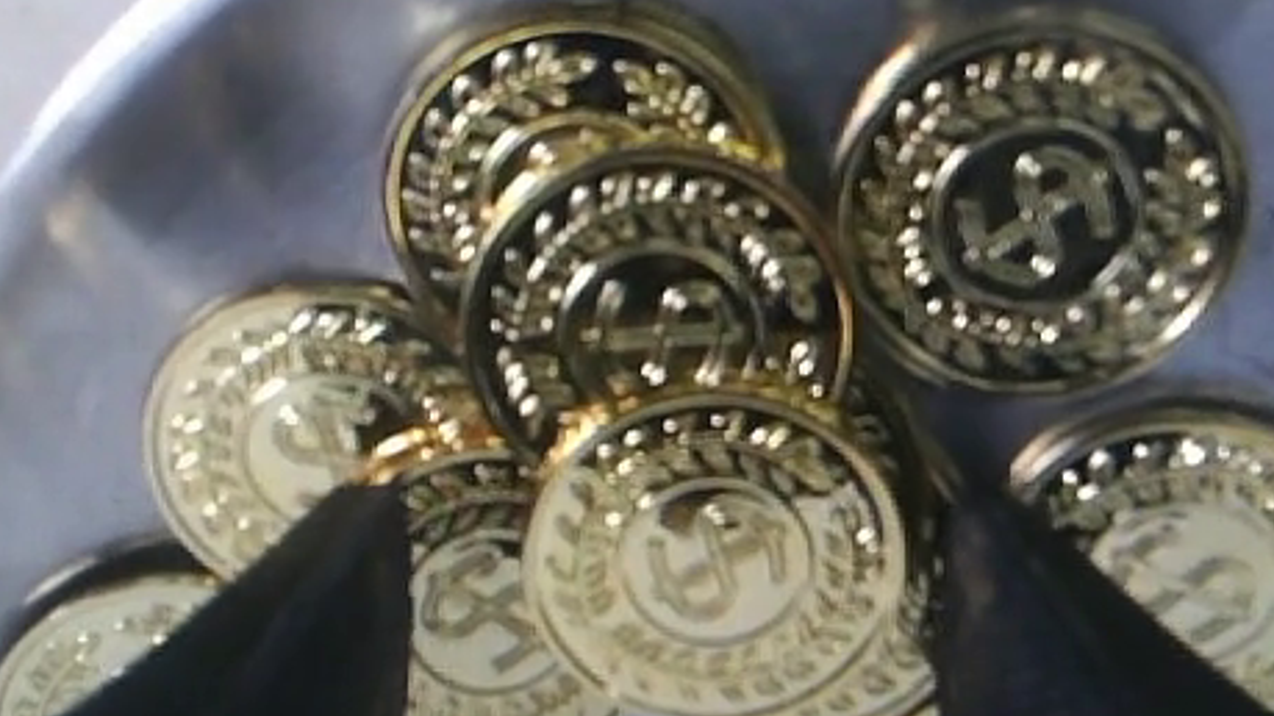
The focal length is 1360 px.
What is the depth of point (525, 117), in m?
0.115
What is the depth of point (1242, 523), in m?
0.121
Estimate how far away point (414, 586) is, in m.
0.128
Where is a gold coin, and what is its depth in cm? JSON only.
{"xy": [1042, 176], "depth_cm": 11.4}
